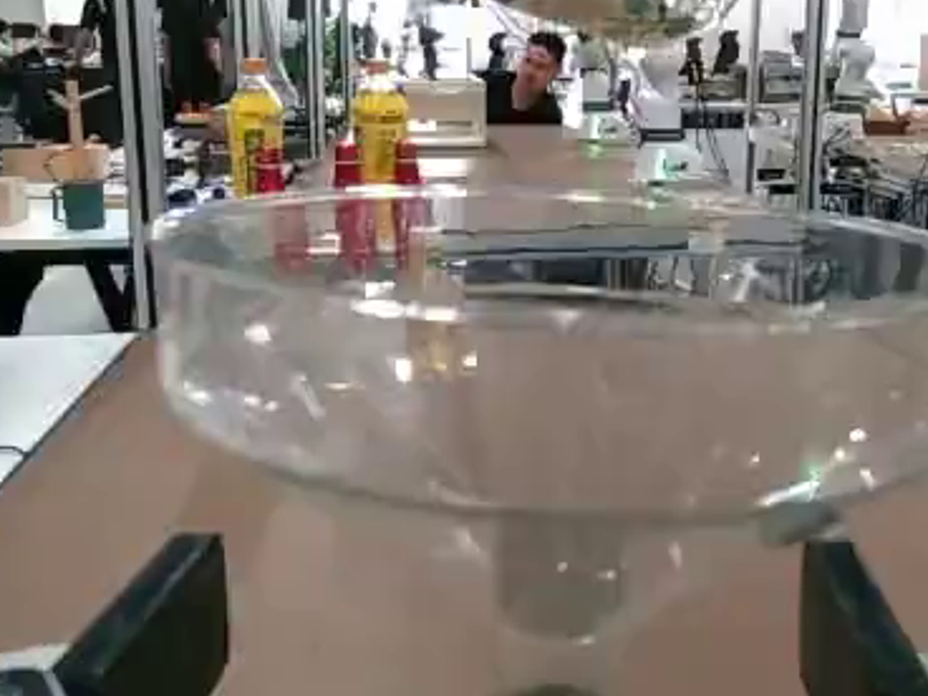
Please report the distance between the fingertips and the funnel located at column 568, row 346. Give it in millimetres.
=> 65 millimetres.
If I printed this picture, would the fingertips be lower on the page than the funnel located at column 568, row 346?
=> Yes.
